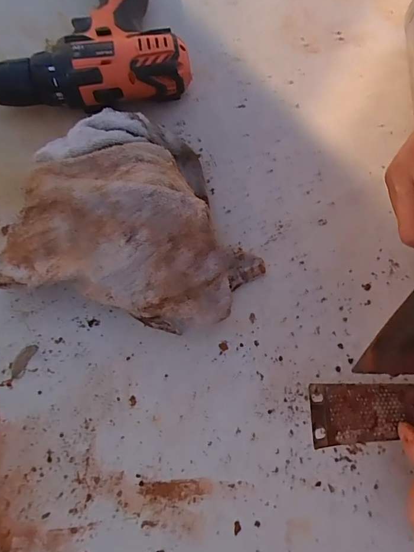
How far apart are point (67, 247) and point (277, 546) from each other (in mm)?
283

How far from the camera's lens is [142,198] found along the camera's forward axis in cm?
28.7

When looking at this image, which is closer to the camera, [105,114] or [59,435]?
[59,435]

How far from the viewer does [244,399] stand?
304mm

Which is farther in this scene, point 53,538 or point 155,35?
point 155,35

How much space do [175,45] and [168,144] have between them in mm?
84

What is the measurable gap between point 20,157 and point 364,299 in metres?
0.347

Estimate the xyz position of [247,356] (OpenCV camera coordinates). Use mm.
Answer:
(34, 69, 313)

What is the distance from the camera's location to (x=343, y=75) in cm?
39.1

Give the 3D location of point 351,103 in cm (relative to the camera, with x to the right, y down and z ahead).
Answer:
(14.8, -17.6, 37.9)

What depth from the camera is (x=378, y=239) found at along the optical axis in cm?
33.9

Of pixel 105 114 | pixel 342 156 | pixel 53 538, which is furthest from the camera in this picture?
pixel 342 156

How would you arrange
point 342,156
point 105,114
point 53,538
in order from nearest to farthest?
point 53,538 < point 105,114 < point 342,156

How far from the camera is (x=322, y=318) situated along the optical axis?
321 millimetres

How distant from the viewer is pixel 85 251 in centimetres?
29.1

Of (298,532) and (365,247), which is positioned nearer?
(298,532)

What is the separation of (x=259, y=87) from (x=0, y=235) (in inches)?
11.50

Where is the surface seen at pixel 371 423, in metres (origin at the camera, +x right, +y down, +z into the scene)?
(0.118, 0.106, 0.260)

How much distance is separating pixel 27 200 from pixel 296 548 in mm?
351

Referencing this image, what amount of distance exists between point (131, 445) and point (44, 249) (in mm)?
172

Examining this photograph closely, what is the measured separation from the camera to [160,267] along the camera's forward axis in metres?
0.283

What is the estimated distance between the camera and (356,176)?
1.175 ft

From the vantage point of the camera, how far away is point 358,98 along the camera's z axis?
15.00 inches
